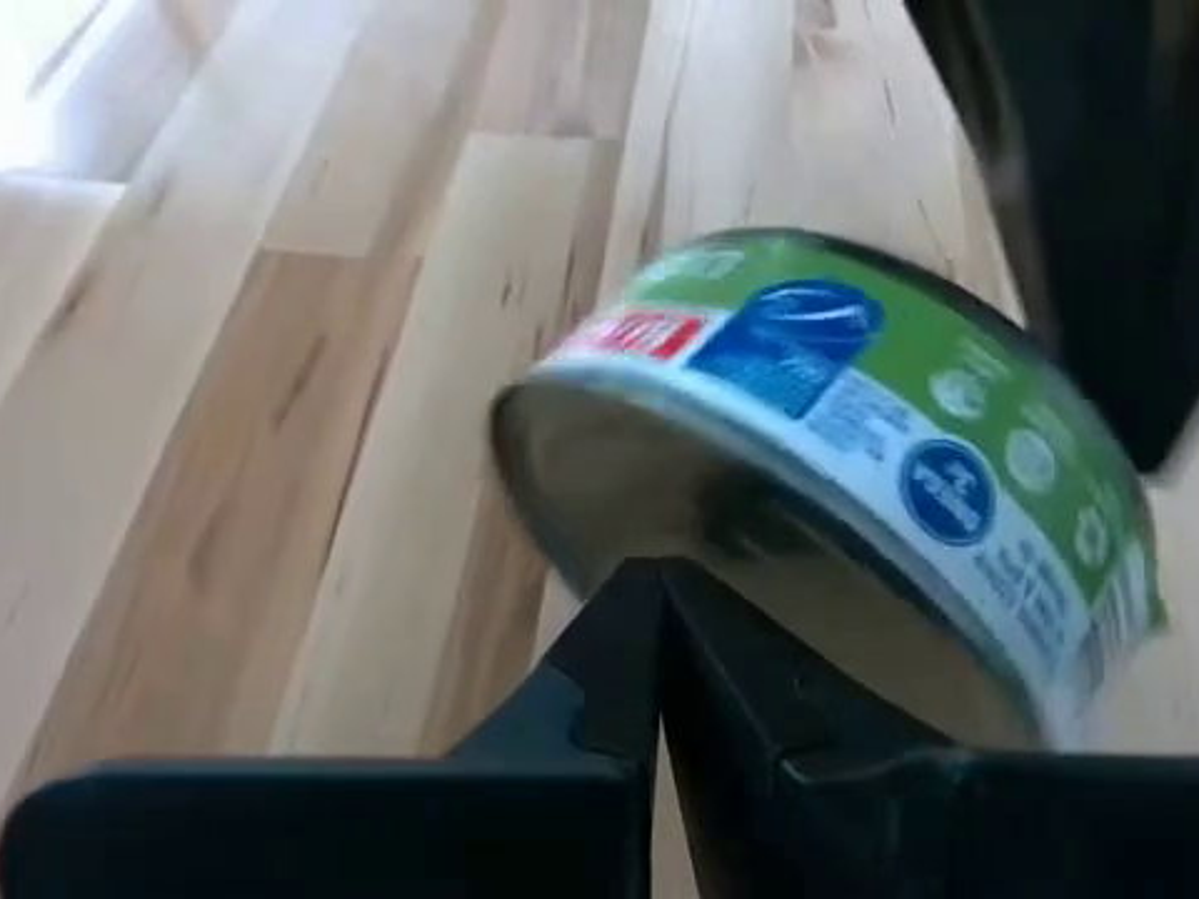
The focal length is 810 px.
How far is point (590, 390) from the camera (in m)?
0.09
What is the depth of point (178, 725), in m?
0.15
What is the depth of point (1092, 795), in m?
0.04
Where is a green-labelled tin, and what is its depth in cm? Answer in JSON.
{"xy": [798, 423], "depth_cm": 7.6}
